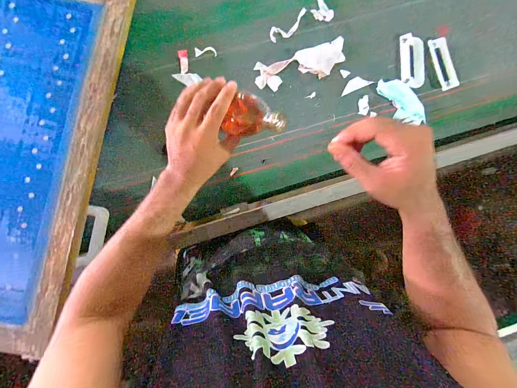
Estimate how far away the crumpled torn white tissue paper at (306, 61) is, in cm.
58.8
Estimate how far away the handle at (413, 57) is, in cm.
60.2
